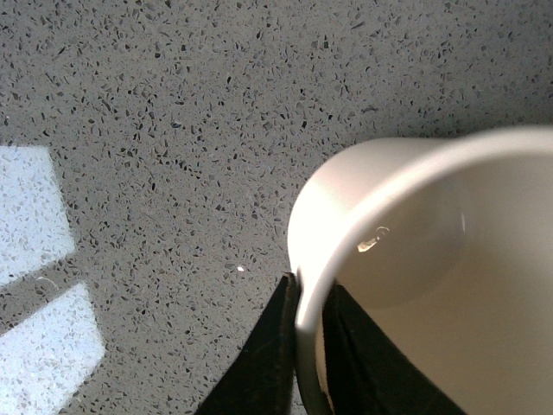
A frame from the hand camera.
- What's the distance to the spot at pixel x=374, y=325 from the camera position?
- 2.9 inches.
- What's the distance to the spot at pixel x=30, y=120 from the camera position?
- 5.8 inches.
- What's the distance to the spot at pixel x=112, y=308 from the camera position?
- 6.4 inches.
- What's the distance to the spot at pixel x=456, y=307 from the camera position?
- 5.8 inches.
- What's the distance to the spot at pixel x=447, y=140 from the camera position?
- 6.2 inches.
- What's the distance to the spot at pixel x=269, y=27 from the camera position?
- 5.8 inches.
